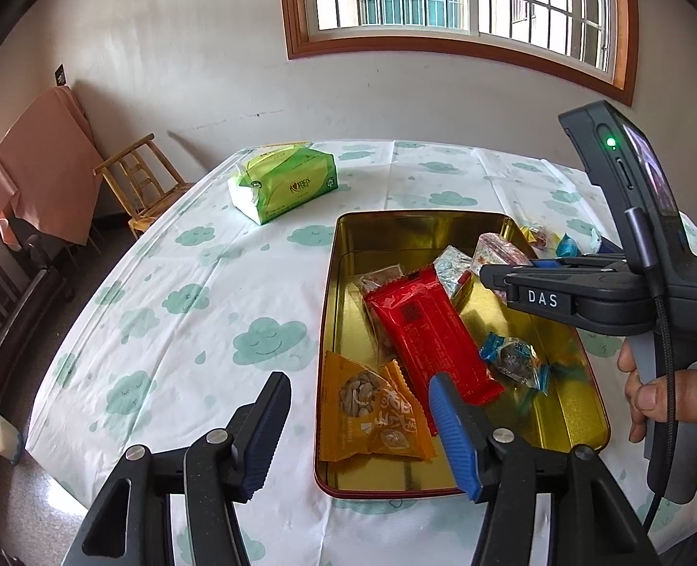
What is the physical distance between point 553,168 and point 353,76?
89.9 cm

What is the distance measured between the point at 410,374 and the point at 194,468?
15.9 cm

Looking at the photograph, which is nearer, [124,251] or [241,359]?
[241,359]

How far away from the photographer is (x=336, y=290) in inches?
9.35

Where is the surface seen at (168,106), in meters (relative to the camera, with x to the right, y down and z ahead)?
(-0.969, -0.966, 1.160)

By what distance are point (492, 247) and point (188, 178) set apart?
5.719ft

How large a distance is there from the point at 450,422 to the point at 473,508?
0.381 ft

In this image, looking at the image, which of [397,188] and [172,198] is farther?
[172,198]

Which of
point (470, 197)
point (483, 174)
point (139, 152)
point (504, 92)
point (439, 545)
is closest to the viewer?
point (439, 545)

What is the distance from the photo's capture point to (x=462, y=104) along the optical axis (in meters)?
0.981

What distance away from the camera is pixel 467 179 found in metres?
0.428

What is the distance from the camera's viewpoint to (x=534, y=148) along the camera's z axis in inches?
39.86

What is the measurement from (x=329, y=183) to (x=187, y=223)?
22.7cm

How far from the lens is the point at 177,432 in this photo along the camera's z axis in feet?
0.592

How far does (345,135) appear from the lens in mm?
1188

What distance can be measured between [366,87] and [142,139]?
116.1 centimetres

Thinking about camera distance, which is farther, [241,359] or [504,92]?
[504,92]

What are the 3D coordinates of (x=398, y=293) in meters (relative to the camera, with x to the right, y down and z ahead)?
(0.036, 0.008, 0.212)

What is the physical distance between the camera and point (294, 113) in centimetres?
115.3

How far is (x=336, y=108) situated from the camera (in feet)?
3.643

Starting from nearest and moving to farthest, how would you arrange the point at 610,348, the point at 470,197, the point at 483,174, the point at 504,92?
the point at 610,348, the point at 470,197, the point at 483,174, the point at 504,92

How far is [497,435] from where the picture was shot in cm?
6.7

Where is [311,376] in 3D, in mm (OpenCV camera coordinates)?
(-28, 70, 212)
